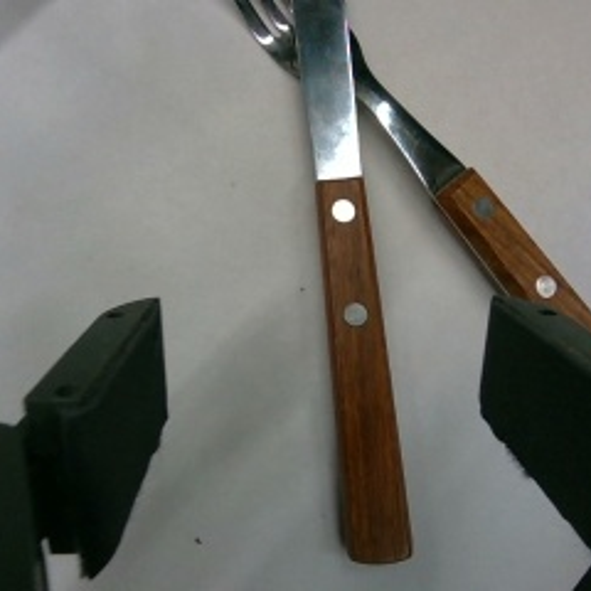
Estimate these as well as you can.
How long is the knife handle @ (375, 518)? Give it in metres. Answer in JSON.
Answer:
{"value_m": 0.097}
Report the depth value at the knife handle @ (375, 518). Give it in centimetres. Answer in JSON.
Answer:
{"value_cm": 13.2}
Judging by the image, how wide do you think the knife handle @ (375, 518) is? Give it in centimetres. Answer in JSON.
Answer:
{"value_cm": 1.4}
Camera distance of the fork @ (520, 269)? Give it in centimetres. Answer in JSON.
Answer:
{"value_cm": 14.2}
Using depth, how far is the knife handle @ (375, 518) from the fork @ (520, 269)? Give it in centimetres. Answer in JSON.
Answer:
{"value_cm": 7.5}
